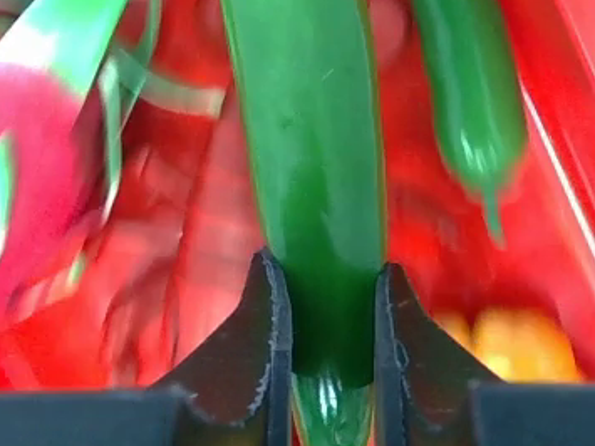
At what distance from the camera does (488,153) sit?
21.7cm

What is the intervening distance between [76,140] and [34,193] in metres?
0.022

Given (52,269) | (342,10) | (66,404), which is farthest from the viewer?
(52,269)

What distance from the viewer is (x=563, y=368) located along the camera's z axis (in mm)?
235

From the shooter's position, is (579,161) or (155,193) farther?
(155,193)

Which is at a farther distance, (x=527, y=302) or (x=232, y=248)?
(x=527, y=302)

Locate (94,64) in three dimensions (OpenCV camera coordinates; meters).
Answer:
(-0.063, -0.050, 0.208)

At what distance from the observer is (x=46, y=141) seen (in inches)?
8.12

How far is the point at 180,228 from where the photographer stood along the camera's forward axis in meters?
0.252

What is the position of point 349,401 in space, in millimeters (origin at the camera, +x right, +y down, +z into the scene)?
(10, 35, 130)

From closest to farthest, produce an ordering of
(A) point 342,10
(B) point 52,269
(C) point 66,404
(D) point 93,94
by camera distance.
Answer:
(C) point 66,404 → (A) point 342,10 → (D) point 93,94 → (B) point 52,269

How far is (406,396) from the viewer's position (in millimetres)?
75

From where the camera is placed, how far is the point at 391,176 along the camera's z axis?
243 millimetres

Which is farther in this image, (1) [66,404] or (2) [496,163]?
(2) [496,163]

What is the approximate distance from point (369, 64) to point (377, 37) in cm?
11.4

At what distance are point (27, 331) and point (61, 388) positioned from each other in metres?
0.029

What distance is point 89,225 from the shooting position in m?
0.242

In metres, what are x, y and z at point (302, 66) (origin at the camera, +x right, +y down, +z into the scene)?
(0.001, -0.028, 0.115)

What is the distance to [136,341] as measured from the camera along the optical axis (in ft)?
0.914

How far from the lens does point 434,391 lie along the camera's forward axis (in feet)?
0.252

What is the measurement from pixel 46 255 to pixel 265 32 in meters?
0.146

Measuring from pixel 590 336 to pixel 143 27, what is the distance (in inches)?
7.91

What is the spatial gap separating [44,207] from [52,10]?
0.061 m
